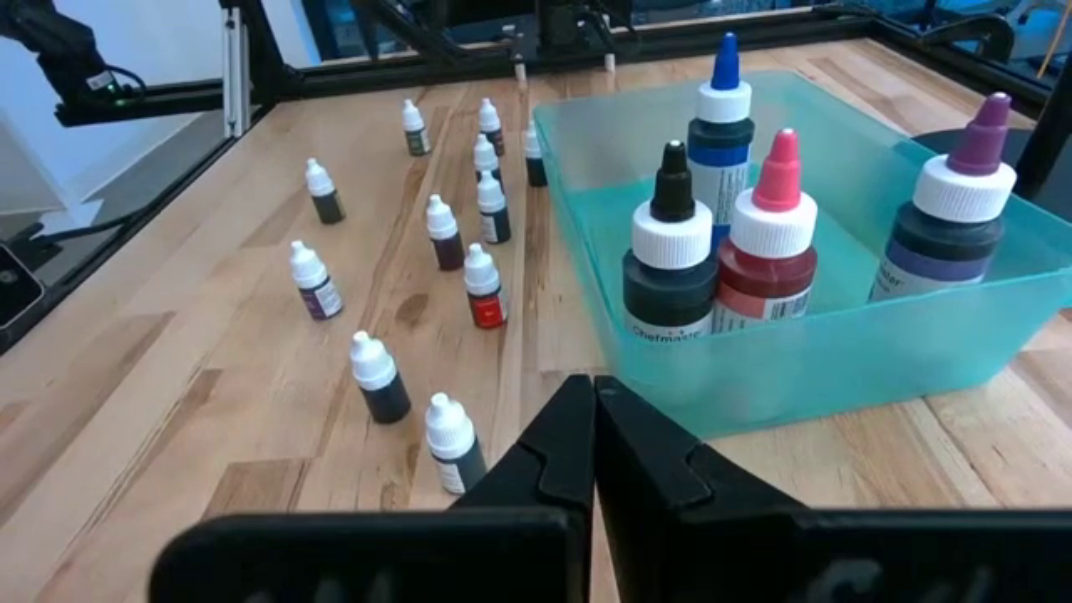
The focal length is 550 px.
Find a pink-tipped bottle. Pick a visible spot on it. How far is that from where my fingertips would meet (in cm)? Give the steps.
Where the fingertips would meet: pixel (597, 398), depth ≈ 10.9 cm
Pink-tipped bottle: pixel (767, 258), depth ≈ 18.2 cm
Forward = object depth − fingertip depth = 18.2 − 10.9 = 7.3 cm
Right of the fingertips ≈ 6.4 cm
Down from the fingertips ≈ -3.4 cm
Straight-line distance = √(forward² + right² + down²) = √(7.3² + 6.4² + (-3.4)²) = 10.3 cm
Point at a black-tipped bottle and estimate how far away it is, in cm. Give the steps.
Pixel: (667, 262)
Edge pixels: (632, 241), (709, 241)
Apparent size = 709 − 632 = 77 px
Actual size ≈ 2.6 cm
Distance = focal length × actual size ÷ apparent size = 550 × 2.6 ÷ 77 = 18.6 cm
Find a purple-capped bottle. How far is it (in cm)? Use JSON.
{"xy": [947, 226], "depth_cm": 19.1}
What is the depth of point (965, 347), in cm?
20.7
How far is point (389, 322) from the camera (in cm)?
31.2
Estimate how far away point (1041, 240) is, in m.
0.217
